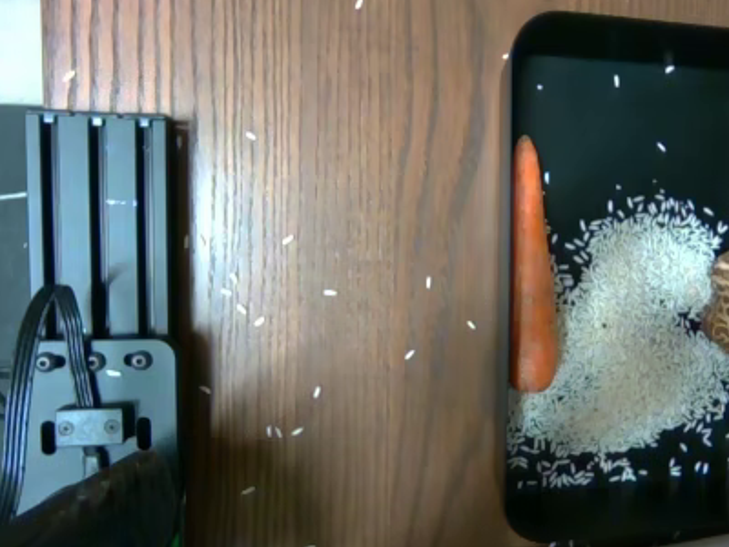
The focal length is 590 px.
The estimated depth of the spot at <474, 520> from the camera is 33.6cm.
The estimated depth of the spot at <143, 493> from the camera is 9.2cm.
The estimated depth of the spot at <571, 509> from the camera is 33.4cm.
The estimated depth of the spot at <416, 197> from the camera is 31.8cm.
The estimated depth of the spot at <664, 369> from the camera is 33.1cm.
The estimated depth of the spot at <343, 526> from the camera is 33.1cm.
